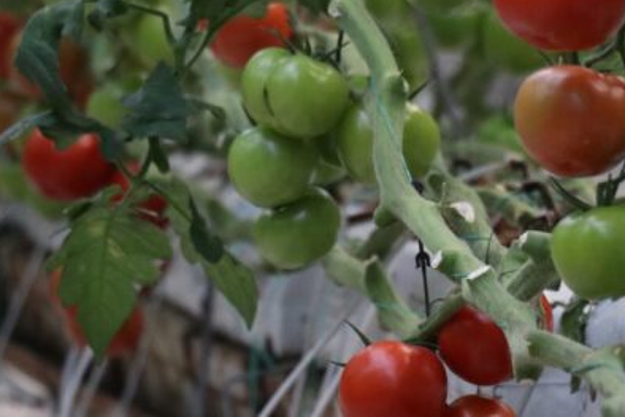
- closer one (the green leaf at x=107, y=268, the green tomato at x=609, y=249): green tomato
- pixel x=516, y=205 camera distance (cm): 150
- closer to camera (pixel x=463, y=86 vs pixel x=299, y=224): pixel x=299, y=224
- distance camera to pixel x=115, y=295 (cm): 139
- measured distance the green tomato at x=609, y=249 to pixel x=299, y=224 (cm): 29
- estimated 3D distance, pixel x=516, y=205 to the green leaf at x=107, y=268 (cm): 29
